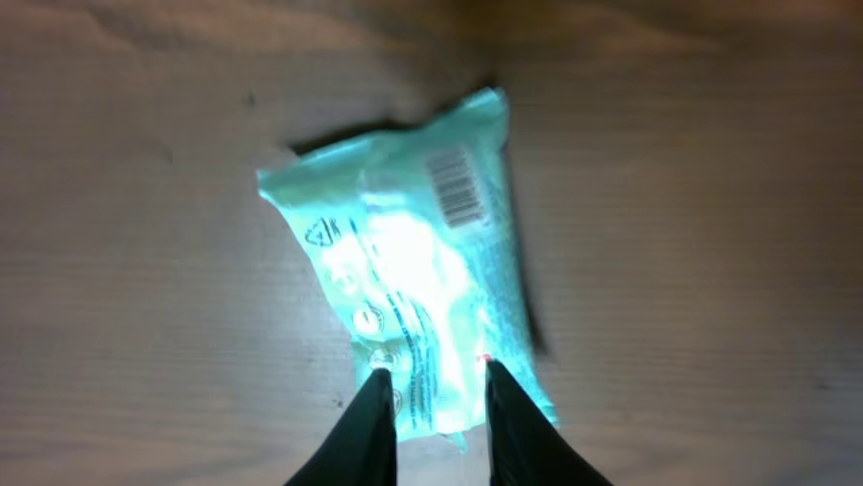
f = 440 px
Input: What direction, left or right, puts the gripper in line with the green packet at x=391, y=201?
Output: Left.
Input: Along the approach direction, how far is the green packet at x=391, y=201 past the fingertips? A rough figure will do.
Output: ~6 cm.
